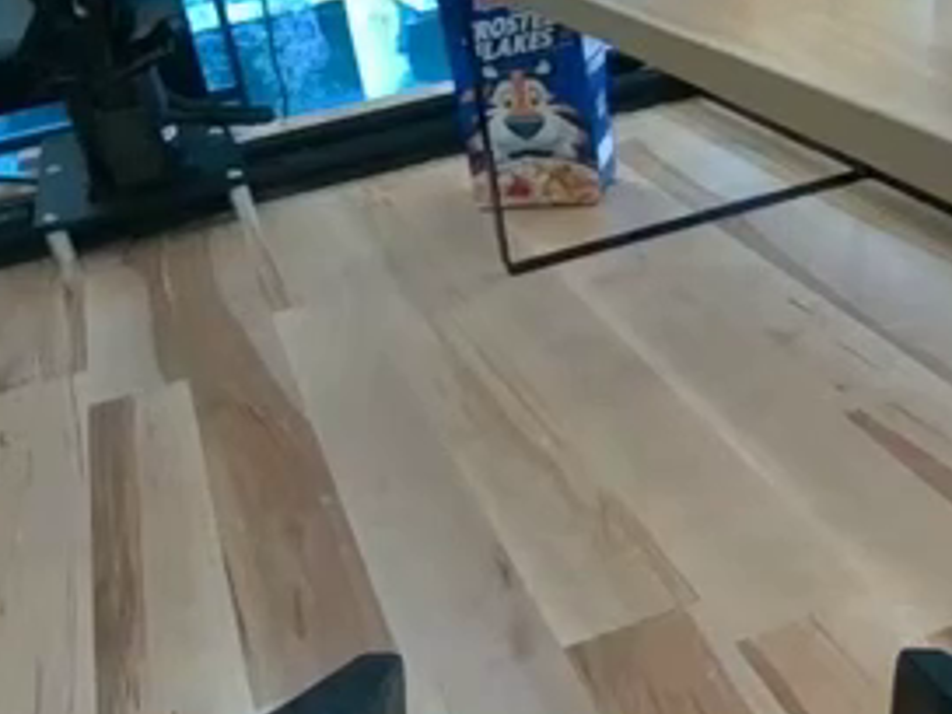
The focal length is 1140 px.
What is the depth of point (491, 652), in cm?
33.1
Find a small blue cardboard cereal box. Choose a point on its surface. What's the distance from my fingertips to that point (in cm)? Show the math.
Where the fingertips would meet: pixel (666, 695), depth ≈ 10.9 cm
Small blue cardboard cereal box: pixel (523, 61), depth ≈ 58.6 cm
Forward = object depth - fingertip depth = 58.6 - 10.9 = 47.7 cm
Right of the fingertips ≈ -2.7 cm
Down from the fingertips ≈ -24.6 cm
Distance = √(forward² + right² + down²) = √(47.7² + (-2.7)² + (-24.6)²) = 53.7 cm
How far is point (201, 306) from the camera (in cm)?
57.8
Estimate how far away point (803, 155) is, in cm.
64.1
